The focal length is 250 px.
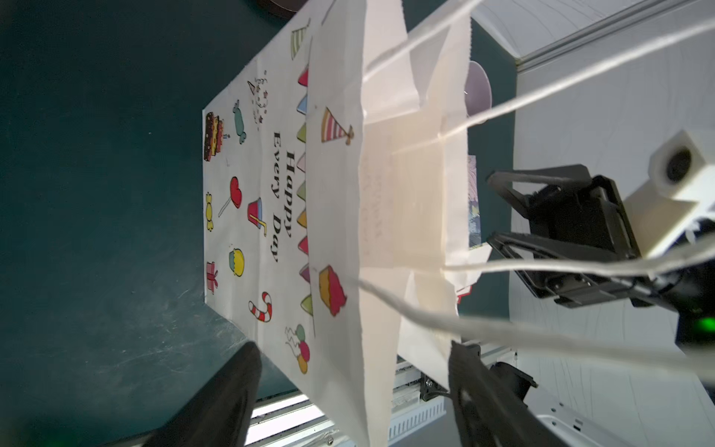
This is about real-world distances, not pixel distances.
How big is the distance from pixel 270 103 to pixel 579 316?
81.3 centimetres

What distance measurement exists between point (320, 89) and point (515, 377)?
1.841 ft

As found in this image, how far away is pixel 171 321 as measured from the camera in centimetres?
27.3

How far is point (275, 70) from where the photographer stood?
0.512 ft

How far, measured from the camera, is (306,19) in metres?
0.130

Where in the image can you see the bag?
(337, 232)

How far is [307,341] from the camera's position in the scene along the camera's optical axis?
4.97 inches

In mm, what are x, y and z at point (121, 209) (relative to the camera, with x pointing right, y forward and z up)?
(-233, 251, 6)

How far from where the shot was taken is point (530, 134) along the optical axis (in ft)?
2.394

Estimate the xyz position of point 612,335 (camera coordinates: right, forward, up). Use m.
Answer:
(0.586, 0.564, -0.253)

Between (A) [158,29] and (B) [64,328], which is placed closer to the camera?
(B) [64,328]

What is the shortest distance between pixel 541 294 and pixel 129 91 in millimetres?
419

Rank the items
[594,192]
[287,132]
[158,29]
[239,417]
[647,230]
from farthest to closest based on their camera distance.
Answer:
1. [158,29]
2. [594,192]
3. [647,230]
4. [287,132]
5. [239,417]

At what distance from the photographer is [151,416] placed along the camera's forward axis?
0.263 m

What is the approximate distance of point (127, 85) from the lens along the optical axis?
25.4 cm

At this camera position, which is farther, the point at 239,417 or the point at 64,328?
the point at 64,328

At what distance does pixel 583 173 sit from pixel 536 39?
2.239 feet

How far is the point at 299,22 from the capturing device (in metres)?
0.136
